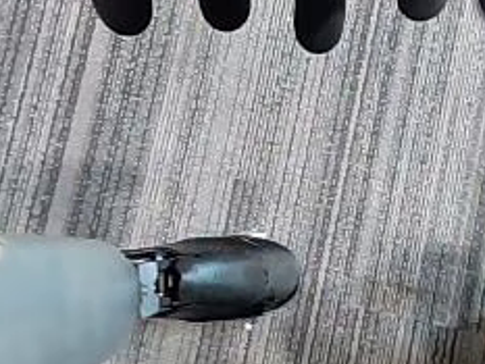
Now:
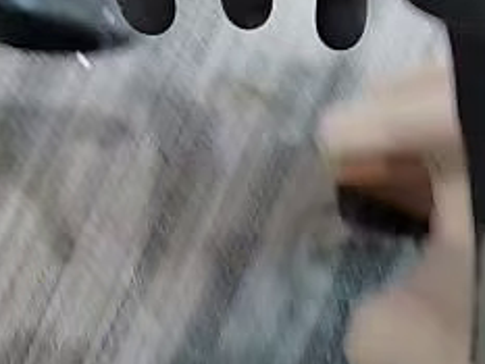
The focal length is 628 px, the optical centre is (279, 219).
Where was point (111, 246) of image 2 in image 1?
out of view
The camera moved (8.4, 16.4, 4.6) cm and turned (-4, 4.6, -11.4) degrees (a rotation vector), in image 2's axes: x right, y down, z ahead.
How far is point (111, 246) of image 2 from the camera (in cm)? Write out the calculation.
Same point in image 1: out of view, so can't triangulate
Estimated depth ≈ 54.7 cm
